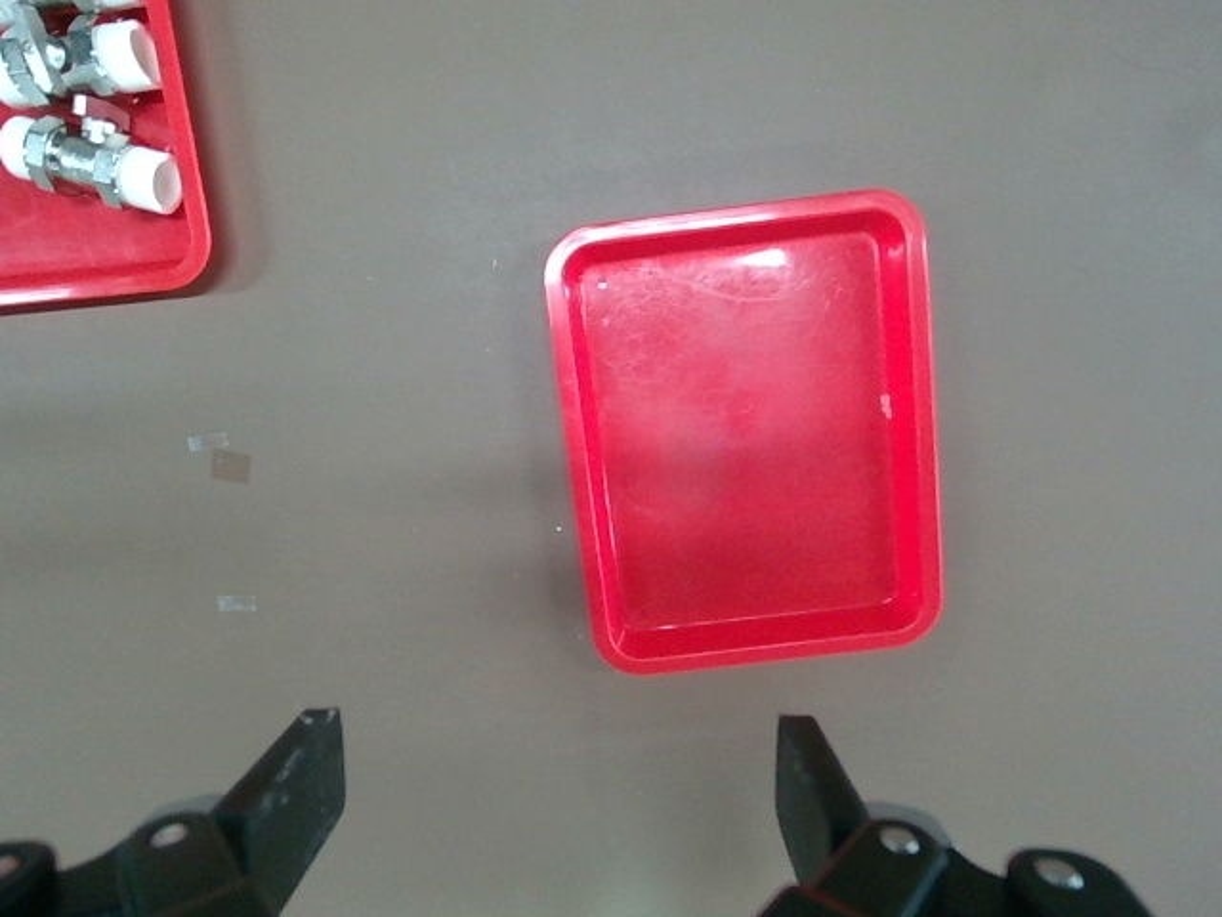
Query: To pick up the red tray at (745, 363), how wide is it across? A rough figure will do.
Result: 26cm
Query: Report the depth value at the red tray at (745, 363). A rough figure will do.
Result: 55cm
